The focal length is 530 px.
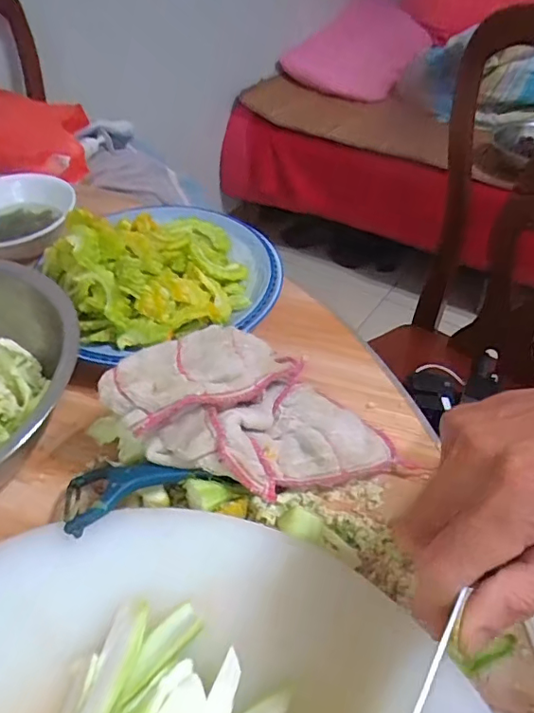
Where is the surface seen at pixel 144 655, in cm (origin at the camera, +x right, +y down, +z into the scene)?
(-6.6, 16.0, 28.5)

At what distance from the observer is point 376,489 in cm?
39.3

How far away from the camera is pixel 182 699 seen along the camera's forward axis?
26.2cm

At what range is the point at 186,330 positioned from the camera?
18.69 inches

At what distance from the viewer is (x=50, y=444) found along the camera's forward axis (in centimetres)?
43.5

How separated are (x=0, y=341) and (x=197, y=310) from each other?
0.168 m

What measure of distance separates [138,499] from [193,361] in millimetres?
107

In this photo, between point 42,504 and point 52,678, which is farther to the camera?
point 42,504

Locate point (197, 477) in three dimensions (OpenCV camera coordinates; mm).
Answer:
(-49, 84, 373)

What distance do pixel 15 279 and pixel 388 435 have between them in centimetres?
34.8

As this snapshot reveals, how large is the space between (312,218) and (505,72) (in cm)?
61.4

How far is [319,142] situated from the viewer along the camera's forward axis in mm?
1478

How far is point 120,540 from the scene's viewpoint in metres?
0.342

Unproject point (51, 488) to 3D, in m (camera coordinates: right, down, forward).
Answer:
(-0.164, 0.101, 0.407)

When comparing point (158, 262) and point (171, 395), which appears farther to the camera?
point (158, 262)

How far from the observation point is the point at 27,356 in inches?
18.05

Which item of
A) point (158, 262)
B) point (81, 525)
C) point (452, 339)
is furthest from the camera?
point (452, 339)

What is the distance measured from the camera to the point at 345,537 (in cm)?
36.3

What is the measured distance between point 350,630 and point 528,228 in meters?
0.658

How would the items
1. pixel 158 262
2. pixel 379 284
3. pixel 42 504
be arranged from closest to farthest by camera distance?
pixel 42 504, pixel 158 262, pixel 379 284

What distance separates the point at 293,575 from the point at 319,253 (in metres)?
1.510

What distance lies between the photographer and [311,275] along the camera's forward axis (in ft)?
5.630

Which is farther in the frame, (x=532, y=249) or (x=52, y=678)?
(x=532, y=249)
